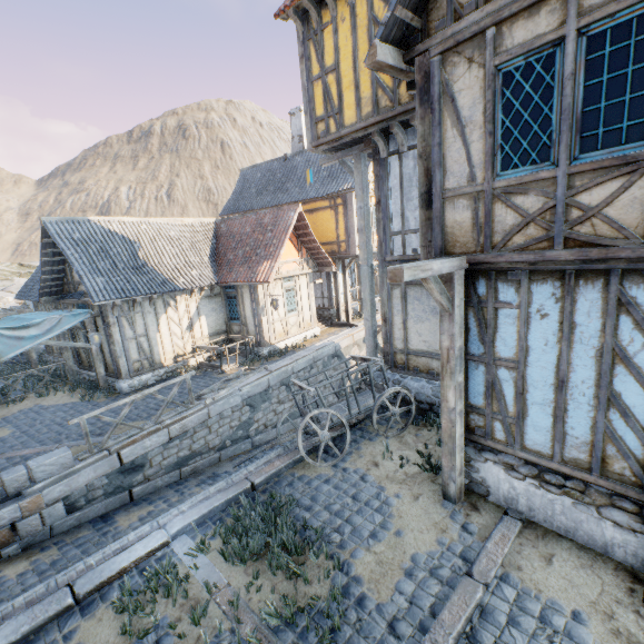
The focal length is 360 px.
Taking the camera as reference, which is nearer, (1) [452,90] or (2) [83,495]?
(1) [452,90]

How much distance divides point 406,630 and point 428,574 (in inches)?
33.2

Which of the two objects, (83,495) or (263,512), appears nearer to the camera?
(263,512)

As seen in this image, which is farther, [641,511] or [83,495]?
[83,495]

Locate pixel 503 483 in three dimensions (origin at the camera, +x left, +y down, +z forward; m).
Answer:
(-2.95, 2.64, 5.79)

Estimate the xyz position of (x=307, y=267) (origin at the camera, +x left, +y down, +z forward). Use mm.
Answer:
(744, -2679, 17808)

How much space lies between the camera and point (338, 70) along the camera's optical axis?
833cm

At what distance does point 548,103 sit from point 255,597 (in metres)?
7.16

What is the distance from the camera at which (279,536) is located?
5345 millimetres

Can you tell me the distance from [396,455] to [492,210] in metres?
5.12

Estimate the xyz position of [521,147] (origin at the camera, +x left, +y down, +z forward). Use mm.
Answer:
(-2483, -2174, 4602)

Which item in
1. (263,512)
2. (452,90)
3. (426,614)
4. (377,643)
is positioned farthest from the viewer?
(263,512)

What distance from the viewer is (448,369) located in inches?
220

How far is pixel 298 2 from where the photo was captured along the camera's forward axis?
27.3 ft

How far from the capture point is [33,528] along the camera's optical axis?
23.5 feet

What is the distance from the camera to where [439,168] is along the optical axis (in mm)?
5401

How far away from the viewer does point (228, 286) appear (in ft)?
53.0

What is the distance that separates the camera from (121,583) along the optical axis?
15.4 feet

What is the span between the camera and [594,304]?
4.49 metres

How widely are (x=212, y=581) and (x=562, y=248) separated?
641 cm

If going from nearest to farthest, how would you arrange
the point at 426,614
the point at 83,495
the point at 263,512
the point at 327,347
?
the point at 426,614 → the point at 263,512 → the point at 83,495 → the point at 327,347

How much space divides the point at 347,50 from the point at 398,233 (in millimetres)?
4110

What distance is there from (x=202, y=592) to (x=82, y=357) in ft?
43.4
